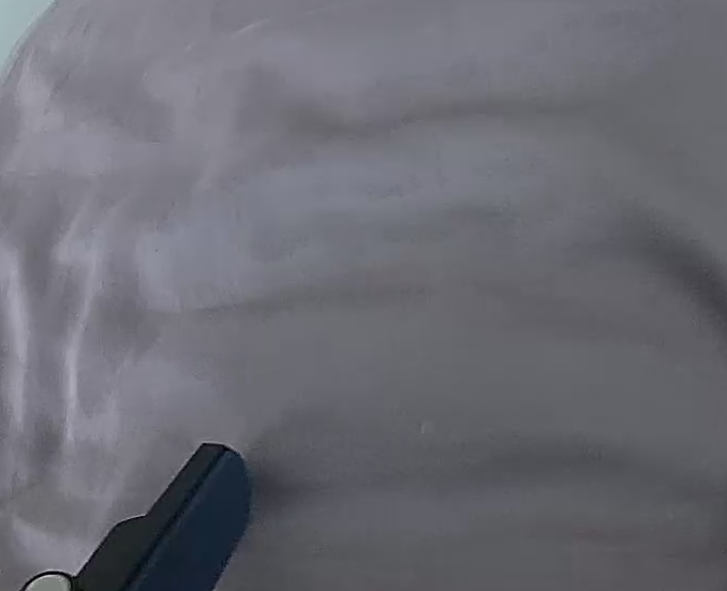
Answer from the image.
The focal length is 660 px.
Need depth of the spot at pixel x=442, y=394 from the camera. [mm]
Roughly 121 millimetres
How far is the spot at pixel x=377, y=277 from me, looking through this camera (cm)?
Roughly 13.8 centimetres
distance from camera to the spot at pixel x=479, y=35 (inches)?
Roughly 6.4 inches
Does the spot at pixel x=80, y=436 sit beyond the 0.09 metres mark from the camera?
Yes
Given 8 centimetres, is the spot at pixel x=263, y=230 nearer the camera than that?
No
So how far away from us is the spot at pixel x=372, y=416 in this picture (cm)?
Roughly 12.4 centimetres
